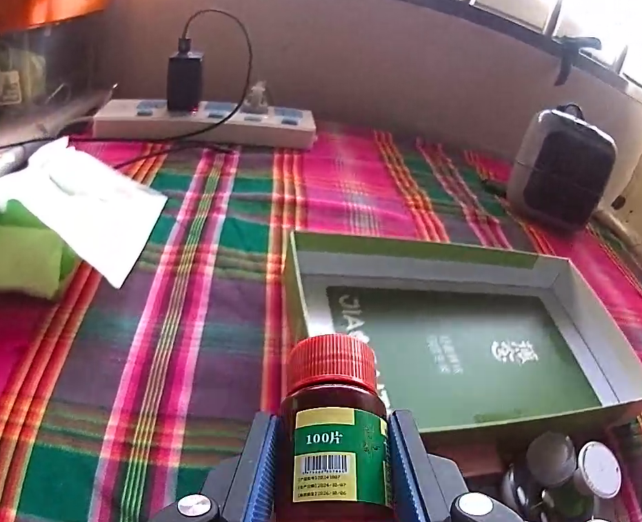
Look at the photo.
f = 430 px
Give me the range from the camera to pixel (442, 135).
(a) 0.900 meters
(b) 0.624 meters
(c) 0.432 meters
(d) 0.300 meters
b

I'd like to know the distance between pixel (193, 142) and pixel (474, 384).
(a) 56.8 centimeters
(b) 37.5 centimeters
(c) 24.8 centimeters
b

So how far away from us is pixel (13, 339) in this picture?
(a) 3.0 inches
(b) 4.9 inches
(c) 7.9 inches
c

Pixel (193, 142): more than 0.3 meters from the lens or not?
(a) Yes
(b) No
a

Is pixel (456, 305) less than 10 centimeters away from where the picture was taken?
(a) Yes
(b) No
b

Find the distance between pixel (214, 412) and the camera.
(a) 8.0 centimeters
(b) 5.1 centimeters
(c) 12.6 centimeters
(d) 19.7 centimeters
d

